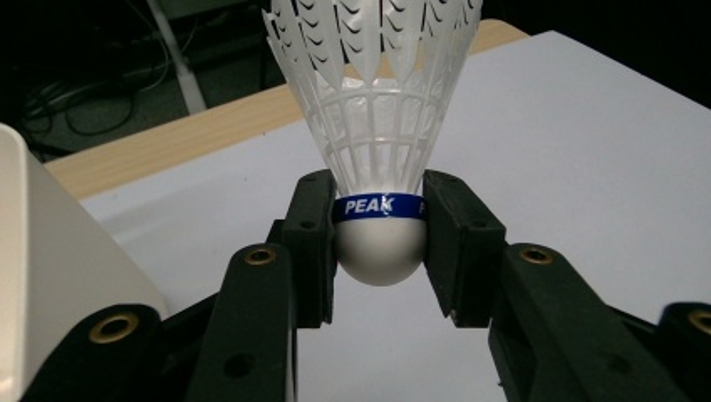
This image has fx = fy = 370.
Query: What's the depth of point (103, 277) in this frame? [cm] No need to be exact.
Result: Maybe 16 centimeters.
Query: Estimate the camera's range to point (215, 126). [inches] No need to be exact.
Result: Approximately 16 inches.
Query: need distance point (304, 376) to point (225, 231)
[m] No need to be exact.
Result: ~0.13 meters
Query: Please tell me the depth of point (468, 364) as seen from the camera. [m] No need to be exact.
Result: Around 0.22 meters.
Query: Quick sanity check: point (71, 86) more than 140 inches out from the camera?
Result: no
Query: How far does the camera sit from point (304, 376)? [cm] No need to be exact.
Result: I'd say 22 centimeters.
